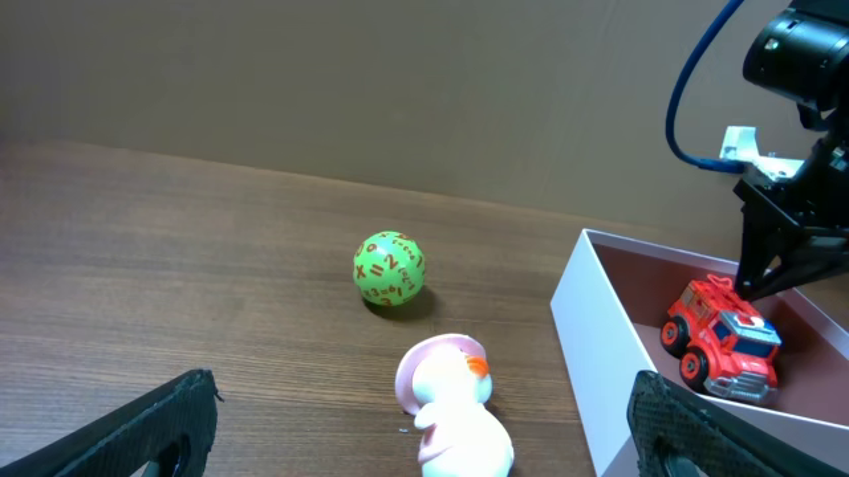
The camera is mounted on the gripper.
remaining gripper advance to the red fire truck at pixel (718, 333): 8.4 inches
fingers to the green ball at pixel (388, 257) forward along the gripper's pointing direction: 9.4 inches
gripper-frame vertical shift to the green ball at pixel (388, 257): 3.8 inches down
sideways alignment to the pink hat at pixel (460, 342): 0.9 inches to the right
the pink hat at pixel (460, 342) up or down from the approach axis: down
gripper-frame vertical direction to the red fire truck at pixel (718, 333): down
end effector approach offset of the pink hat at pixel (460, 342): 6.4 inches
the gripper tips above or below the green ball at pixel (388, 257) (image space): below
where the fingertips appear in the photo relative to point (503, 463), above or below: above
